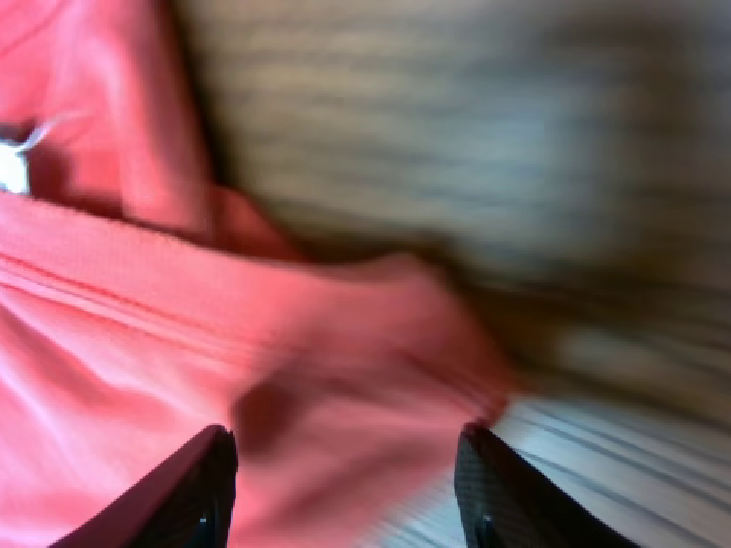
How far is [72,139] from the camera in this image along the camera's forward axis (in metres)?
0.12

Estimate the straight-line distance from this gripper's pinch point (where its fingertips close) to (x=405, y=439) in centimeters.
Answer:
2.3

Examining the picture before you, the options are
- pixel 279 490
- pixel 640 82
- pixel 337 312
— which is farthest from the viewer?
pixel 279 490

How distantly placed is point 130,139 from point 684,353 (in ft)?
0.39

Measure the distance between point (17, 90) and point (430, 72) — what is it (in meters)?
0.11

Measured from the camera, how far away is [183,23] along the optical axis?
10.9cm

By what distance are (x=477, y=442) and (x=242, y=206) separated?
70 mm

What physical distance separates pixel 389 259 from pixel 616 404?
0.176ft

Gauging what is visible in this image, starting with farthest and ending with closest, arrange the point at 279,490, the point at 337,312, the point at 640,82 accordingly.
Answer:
1. the point at 279,490
2. the point at 337,312
3. the point at 640,82

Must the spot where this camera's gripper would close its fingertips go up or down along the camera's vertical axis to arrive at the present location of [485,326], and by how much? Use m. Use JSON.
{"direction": "up", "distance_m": 0.023}

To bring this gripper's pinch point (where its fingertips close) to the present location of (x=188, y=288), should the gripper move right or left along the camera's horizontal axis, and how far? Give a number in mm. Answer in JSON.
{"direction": "left", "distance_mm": 35}

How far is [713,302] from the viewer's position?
8.7cm

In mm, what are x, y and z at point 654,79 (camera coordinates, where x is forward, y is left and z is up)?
(80, -46, 31)

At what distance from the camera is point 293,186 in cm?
11.1

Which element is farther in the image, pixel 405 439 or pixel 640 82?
pixel 405 439

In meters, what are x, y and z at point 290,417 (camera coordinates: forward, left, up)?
(0.114, 0.018, -0.033)

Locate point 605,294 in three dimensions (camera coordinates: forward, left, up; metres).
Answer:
(0.094, -0.045, -0.004)

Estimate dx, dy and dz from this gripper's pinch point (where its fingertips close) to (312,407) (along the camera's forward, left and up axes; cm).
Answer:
(1.7, 0.8, 0.4)

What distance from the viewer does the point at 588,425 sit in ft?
0.34

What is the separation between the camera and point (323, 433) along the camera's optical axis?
115 mm

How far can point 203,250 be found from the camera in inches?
4.15

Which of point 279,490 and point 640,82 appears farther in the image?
point 279,490

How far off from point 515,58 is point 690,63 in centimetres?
2.6

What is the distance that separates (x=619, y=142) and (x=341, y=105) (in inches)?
2.04

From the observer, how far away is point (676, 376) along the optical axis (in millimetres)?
94

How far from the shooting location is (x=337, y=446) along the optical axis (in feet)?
0.38

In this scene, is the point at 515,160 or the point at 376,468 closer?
the point at 515,160
